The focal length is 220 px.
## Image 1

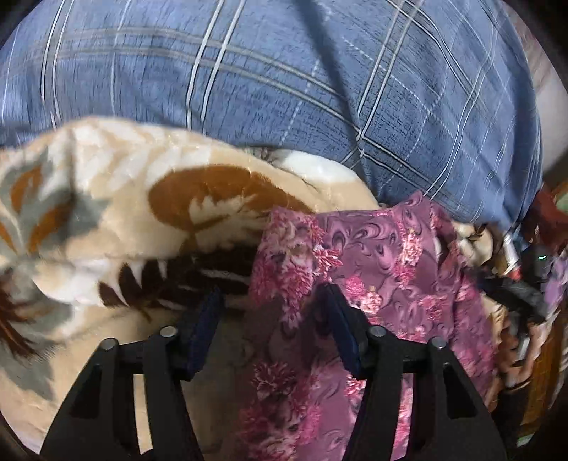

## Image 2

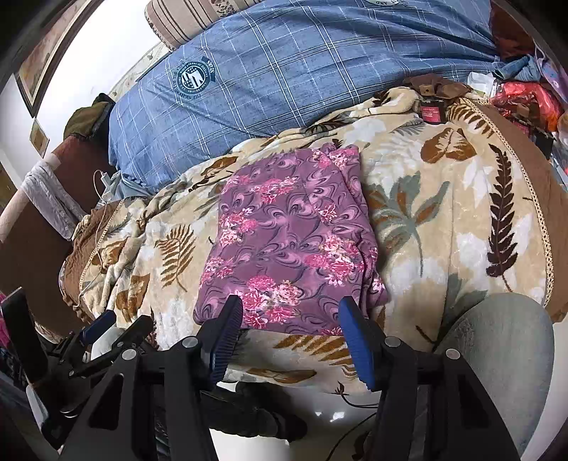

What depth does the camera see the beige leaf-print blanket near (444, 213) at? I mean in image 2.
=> 21.7cm.
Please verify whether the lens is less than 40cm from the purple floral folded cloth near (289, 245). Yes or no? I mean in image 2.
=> Yes.
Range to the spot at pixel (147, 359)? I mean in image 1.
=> 5.6cm.
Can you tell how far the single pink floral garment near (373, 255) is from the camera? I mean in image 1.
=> 14.3cm.
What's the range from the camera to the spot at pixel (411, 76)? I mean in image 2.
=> 35.3cm.
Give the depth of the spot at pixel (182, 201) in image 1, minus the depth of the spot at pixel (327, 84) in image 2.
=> -31.7cm.
